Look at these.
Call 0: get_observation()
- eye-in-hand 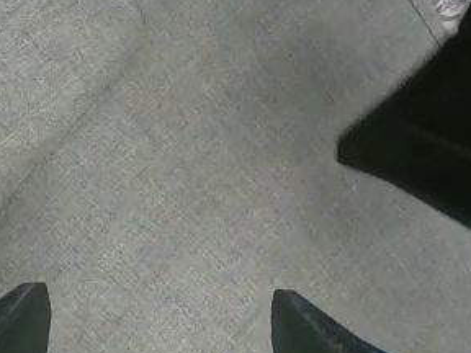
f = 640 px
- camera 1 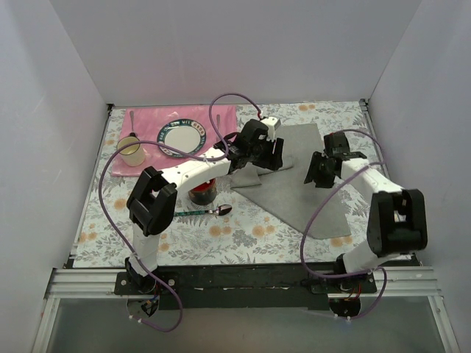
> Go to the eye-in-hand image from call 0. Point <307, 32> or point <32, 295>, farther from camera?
point <307, 32>
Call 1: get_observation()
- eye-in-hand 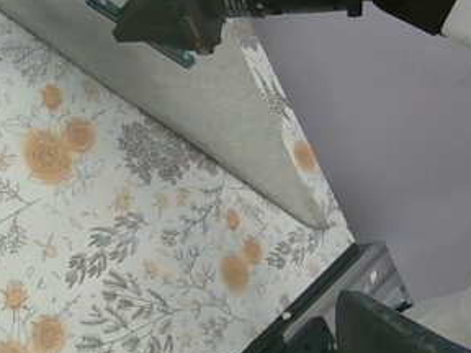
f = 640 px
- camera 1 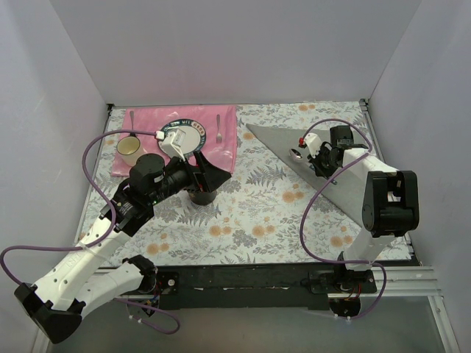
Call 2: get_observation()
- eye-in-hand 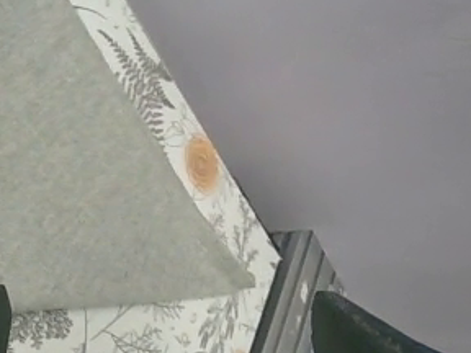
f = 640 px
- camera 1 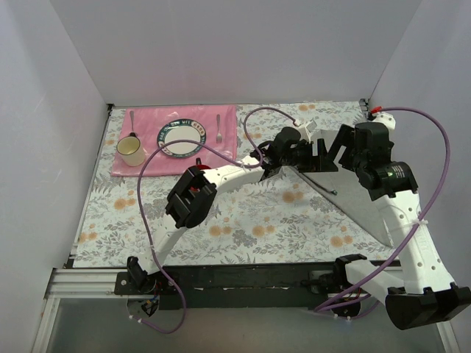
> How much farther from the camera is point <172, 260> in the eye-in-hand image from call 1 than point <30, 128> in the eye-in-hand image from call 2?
25.0 centimeters
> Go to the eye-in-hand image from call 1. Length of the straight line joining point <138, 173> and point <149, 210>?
3.4 centimeters
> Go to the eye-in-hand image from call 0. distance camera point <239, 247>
29.6 centimeters
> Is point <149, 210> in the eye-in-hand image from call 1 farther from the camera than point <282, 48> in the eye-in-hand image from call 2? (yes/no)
yes
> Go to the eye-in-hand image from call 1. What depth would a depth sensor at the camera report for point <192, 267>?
58.1 centimeters
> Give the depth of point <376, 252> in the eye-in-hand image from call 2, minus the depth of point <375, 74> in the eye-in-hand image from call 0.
23.6 centimeters
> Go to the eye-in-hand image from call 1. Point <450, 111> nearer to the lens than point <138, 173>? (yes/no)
no
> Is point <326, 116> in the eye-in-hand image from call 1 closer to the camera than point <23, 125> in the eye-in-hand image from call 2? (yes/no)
no
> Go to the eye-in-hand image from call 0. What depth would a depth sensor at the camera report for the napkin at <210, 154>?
29.2 centimeters
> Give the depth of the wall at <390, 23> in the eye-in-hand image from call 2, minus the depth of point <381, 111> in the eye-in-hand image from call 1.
-37.3 centimeters
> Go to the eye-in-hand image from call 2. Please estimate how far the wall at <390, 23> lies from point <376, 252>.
22.5 centimeters
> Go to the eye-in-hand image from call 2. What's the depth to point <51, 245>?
31.5 centimeters
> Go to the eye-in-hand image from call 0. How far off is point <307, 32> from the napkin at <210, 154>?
7.9 centimeters
